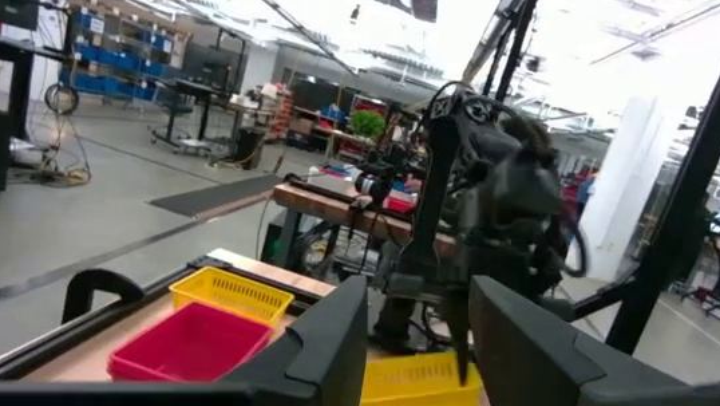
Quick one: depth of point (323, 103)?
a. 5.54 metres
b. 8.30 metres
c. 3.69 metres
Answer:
a.
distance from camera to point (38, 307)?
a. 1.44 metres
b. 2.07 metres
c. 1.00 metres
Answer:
b.
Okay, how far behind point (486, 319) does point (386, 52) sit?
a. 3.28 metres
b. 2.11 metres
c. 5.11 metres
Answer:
c.
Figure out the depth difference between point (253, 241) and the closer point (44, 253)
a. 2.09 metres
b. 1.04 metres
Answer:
b.
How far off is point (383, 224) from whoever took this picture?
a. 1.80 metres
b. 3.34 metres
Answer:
a.
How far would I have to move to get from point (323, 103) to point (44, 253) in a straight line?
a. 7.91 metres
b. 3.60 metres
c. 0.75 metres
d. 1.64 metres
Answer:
b.
